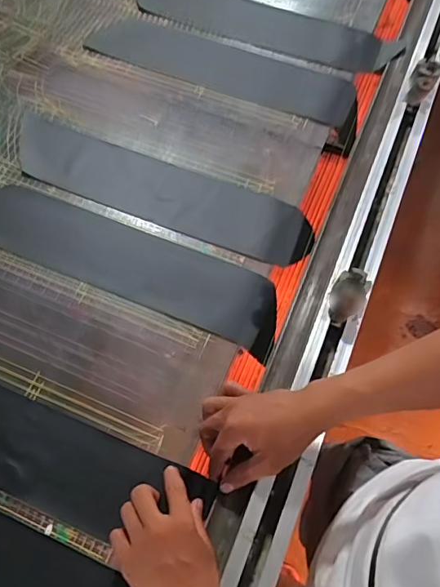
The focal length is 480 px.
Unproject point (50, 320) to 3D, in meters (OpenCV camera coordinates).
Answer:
(-0.217, 0.035, 0.583)

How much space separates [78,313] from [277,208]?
0.316 meters

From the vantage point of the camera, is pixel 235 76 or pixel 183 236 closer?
pixel 183 236

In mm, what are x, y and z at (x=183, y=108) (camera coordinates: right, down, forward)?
(-62, -276, 763)

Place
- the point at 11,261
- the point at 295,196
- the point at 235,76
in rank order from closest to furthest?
the point at 11,261, the point at 295,196, the point at 235,76

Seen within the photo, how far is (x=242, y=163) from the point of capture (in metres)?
0.738

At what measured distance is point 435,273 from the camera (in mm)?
1728

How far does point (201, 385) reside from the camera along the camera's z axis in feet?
1.844

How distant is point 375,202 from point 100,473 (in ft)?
1.686

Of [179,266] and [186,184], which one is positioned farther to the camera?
[186,184]

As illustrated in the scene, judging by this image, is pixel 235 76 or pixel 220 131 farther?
pixel 235 76

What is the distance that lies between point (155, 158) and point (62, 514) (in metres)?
0.498

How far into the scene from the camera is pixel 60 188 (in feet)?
2.232

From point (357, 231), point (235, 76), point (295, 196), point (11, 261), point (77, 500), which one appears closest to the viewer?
point (77, 500)

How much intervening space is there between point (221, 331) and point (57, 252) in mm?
242

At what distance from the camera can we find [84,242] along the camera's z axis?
637 mm

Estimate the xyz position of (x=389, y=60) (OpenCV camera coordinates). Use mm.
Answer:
(267, -372, 871)

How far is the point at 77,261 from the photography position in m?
0.619

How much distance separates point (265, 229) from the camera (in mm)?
700

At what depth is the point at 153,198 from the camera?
688mm

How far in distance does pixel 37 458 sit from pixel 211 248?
13.73 inches

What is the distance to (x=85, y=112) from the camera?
76.3 cm

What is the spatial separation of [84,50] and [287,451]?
719 mm
